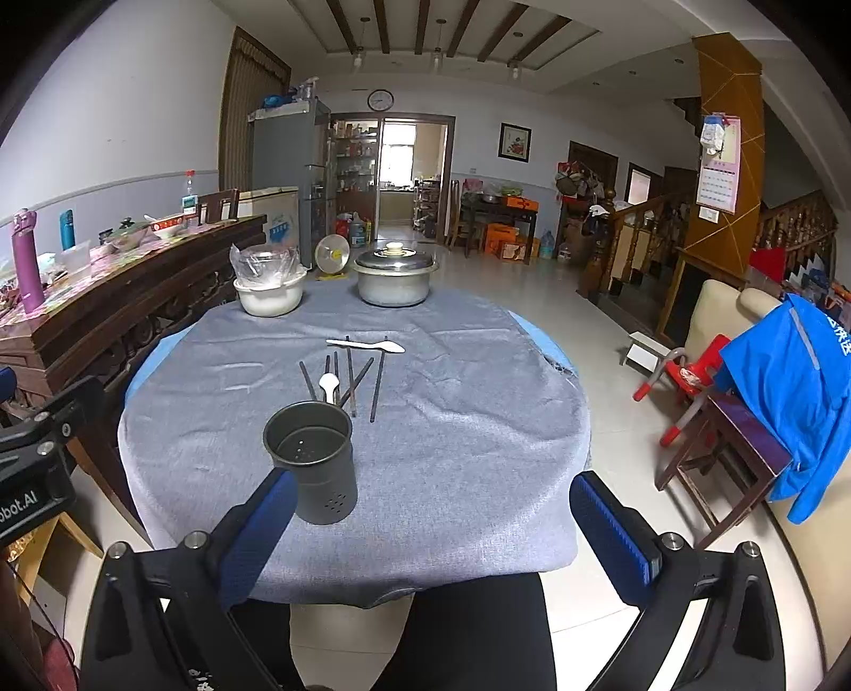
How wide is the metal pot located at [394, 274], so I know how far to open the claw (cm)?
19.2
